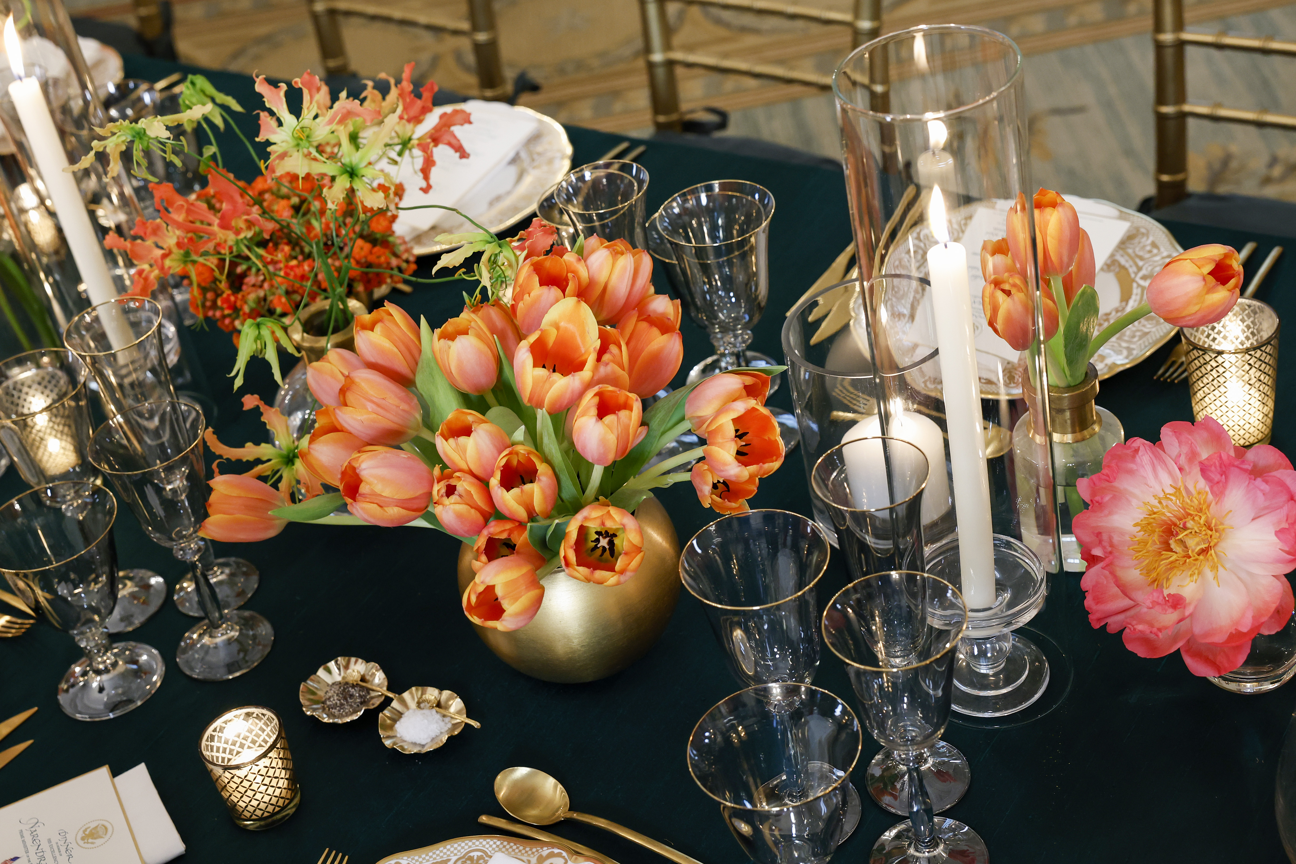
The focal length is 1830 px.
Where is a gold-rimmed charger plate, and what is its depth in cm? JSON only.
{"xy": [503, 184], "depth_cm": 167.8}
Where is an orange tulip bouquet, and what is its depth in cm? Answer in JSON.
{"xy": [509, 425], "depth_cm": 107.5}
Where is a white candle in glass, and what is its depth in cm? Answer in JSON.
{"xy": [962, 408], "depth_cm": 103.6}
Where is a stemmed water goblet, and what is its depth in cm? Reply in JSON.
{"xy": [880, 545], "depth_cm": 105.1}
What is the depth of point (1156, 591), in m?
1.027
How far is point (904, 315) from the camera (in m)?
1.064
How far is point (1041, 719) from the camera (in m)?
1.101
